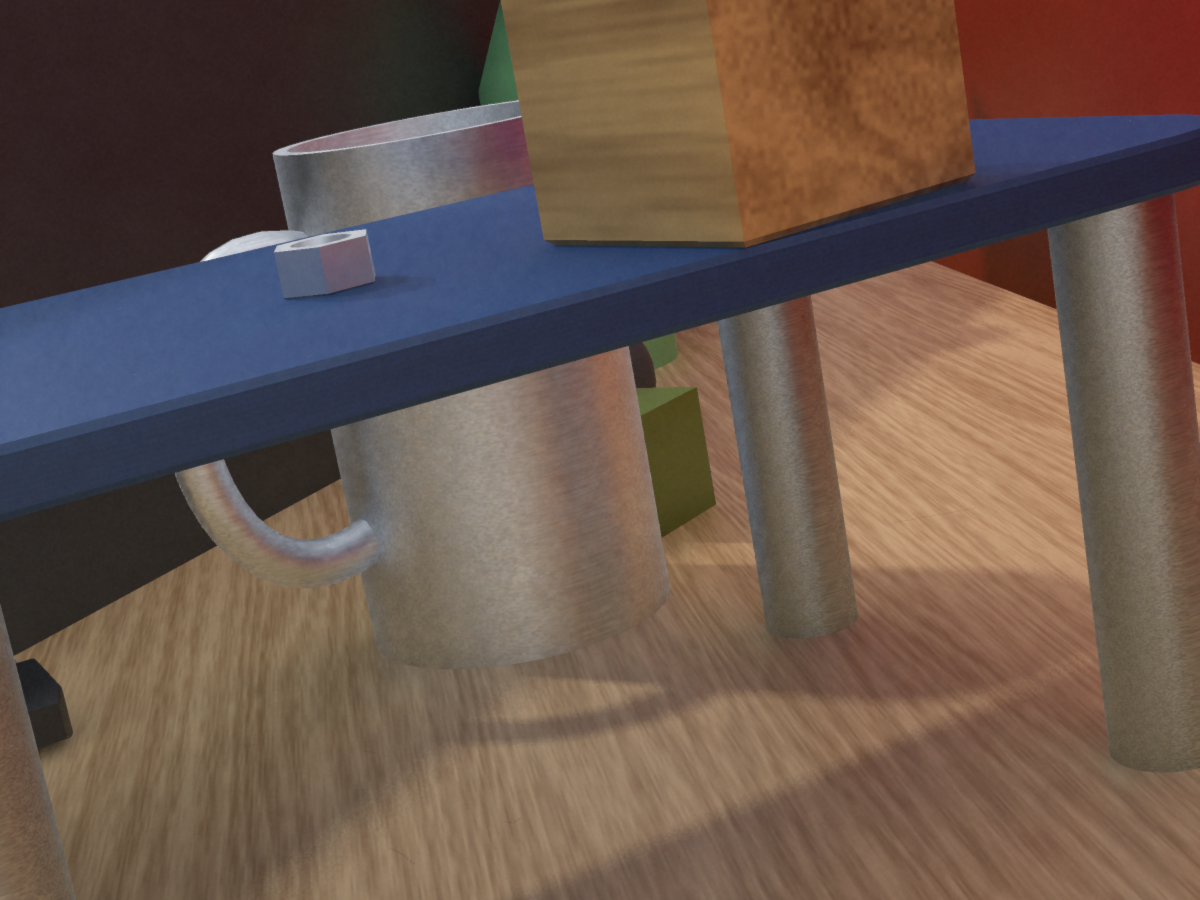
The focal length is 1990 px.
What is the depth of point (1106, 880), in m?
0.276
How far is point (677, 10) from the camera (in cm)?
24.6
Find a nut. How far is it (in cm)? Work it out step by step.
Location: (325, 264)
Endpoints: (279, 274), (371, 255)
Span in the image = √((371 - 279)² + (274 - 255)²) = 94 px
Actual span ≈ 1.3 cm
Depth = focal length · actual span / span in the image = 1990 · 1.3 / 94 = 27.5 cm
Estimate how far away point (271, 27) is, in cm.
56.7
